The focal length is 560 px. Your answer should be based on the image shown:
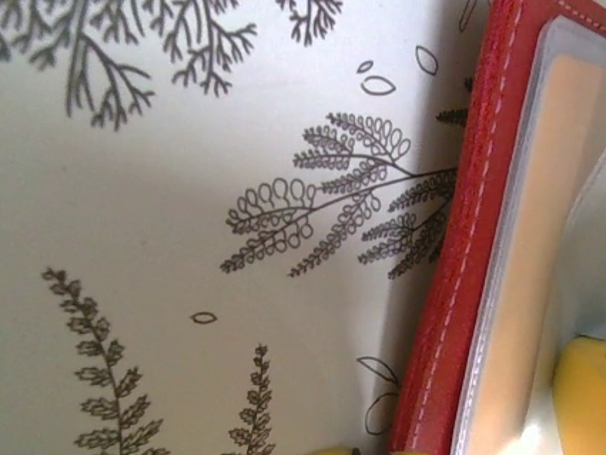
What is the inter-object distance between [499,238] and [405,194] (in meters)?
0.018

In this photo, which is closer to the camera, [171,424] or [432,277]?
[171,424]

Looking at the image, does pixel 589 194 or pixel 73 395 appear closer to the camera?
pixel 73 395

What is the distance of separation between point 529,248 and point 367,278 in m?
0.031

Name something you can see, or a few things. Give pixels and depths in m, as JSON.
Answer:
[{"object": "card holder", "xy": [472, 201], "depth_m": 0.083}]

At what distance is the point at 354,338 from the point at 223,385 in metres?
0.023

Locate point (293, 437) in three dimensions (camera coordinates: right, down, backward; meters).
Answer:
(-0.002, 0.032, -0.083)

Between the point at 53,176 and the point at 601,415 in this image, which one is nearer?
the point at 53,176

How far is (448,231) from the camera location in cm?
8.5

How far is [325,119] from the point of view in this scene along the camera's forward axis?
0.246 feet

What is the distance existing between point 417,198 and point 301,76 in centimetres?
2.8

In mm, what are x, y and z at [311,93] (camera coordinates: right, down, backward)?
(1, -17, -73)

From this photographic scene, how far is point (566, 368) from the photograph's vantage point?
0.106 m

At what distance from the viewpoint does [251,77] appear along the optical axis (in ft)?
0.223

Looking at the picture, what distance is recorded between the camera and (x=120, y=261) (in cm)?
6.3

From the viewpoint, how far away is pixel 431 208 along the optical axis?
90mm

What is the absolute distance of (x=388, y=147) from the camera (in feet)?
0.270

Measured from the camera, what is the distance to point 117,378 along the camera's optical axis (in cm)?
6.5
